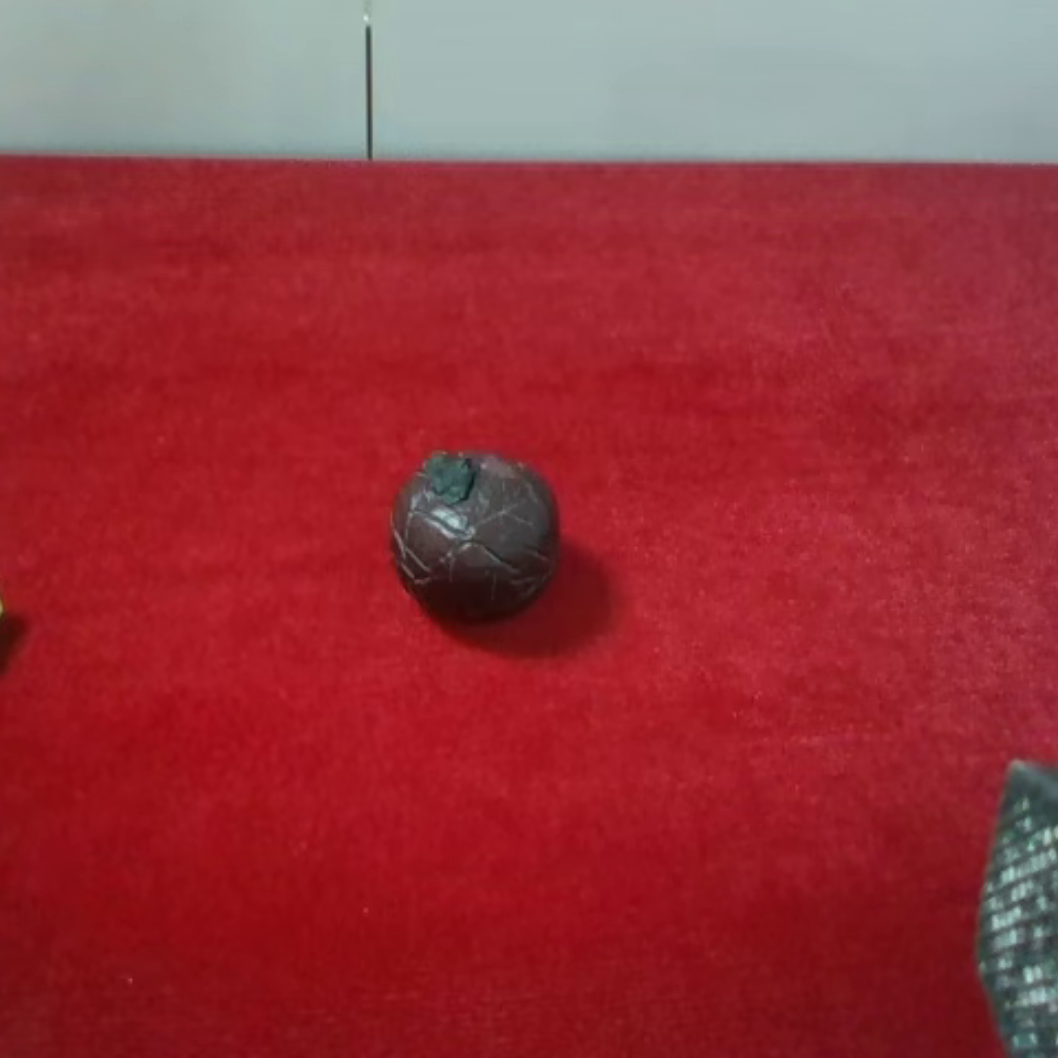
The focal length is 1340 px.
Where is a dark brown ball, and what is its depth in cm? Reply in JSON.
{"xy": [474, 534], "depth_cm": 43.5}
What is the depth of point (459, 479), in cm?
44.5
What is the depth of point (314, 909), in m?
0.40
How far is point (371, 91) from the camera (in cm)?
65.1
